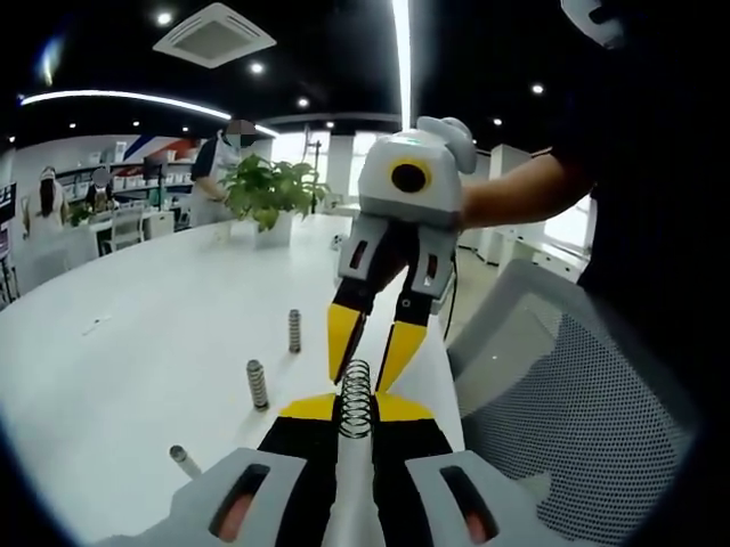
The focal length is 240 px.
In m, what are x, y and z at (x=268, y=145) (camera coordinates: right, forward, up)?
(-2.181, 4.707, 3.229)

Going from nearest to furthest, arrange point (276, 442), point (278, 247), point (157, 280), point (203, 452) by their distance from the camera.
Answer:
point (276, 442), point (203, 452), point (157, 280), point (278, 247)

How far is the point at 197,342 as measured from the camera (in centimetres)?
27.2

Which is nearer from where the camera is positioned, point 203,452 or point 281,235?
point 203,452

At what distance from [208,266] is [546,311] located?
28.20 inches

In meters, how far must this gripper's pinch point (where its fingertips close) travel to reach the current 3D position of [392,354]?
0.030

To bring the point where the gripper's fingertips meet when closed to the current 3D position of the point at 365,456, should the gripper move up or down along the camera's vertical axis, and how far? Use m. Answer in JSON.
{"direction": "down", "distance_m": 0.088}

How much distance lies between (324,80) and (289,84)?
0.636 metres

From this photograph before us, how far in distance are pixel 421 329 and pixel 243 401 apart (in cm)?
19.0

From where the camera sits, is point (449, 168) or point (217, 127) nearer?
point (449, 168)

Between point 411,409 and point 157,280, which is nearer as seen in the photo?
point 411,409

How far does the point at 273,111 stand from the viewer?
3.873 m

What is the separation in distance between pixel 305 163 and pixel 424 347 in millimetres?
757

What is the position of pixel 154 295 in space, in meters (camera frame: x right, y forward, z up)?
(-0.428, 0.363, -0.027)

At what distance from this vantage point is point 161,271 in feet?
1.590

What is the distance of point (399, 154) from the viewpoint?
137mm

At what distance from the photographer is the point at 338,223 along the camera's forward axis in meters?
1.491

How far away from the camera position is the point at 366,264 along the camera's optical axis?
0.169 metres

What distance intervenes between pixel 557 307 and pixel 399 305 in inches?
7.97

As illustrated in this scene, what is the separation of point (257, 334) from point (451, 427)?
0.276 meters

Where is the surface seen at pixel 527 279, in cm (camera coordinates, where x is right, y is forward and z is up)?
(21.3, 25.7, 0.4)

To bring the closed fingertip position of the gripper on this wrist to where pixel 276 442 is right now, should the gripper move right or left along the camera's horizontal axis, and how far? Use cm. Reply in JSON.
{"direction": "left", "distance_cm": 3.0}

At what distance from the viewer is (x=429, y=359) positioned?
0.306 m

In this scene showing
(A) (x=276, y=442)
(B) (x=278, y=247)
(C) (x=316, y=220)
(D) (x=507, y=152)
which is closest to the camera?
(A) (x=276, y=442)

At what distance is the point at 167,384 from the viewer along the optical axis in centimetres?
18.8

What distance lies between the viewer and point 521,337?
24.2cm

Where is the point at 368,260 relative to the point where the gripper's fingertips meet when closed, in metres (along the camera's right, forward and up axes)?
(0.002, 0.055, 0.074)
